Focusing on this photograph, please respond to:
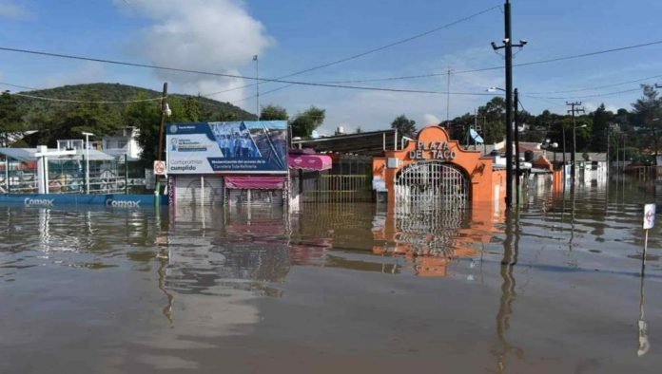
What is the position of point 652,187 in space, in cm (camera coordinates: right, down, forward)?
(2886, 4, 4931)

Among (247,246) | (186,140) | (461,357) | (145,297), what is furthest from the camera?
(186,140)

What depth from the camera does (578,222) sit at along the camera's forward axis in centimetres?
1950

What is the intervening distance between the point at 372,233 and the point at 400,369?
10924mm

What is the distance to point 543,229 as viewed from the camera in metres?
17.4

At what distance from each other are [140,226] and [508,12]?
1854cm

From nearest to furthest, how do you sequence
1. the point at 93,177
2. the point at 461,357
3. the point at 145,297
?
the point at 461,357
the point at 145,297
the point at 93,177

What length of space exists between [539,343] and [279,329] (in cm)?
298

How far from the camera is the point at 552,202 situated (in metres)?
31.1

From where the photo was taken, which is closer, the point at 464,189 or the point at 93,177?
the point at 464,189

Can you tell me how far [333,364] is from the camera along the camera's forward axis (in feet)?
18.0

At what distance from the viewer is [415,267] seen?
35.0ft

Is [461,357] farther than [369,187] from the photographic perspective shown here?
No

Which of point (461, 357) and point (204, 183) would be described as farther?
point (204, 183)

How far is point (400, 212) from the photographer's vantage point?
23.5 metres

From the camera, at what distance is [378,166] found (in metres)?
29.3

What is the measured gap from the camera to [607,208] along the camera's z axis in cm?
2628

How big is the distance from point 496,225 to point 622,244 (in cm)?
481

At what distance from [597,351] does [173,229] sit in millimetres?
13781

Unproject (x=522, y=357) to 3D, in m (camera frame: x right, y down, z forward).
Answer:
(1.97, 1.75, 5.64)

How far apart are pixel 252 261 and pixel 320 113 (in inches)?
2473

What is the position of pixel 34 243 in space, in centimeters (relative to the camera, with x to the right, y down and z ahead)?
(-766, 146, 1423)

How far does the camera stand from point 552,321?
274 inches
